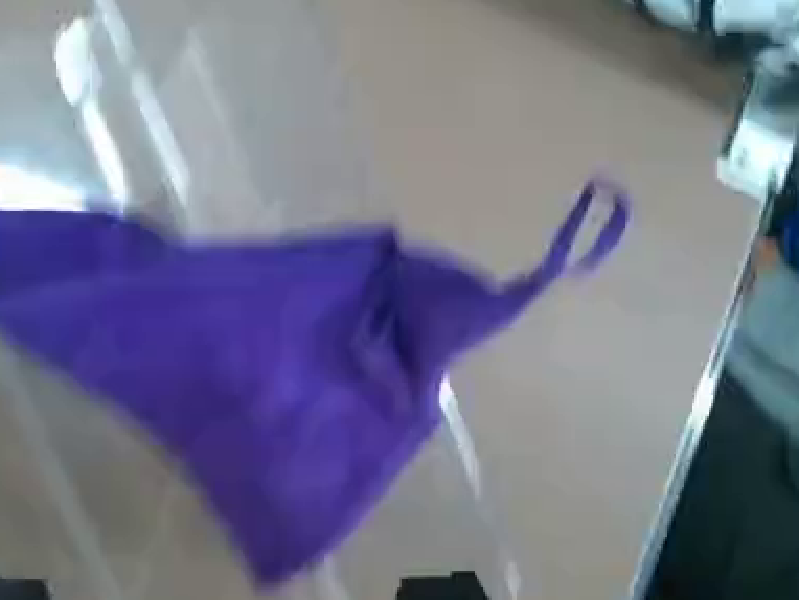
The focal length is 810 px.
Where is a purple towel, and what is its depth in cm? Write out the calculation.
Position in the image: (285, 360)
Edge pixels: (281, 242), (293, 574)
Apparent size = sqrt((293 - 281)**2 + (574 - 242)**2) = 332 px
Physical size ~ 13.3 cm
Depth = focal length * physical size / apparent size = 810 * 13.3 / 332 = 32.4 cm
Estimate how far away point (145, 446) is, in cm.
44.2
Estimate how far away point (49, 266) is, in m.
0.32
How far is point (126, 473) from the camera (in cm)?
44.0
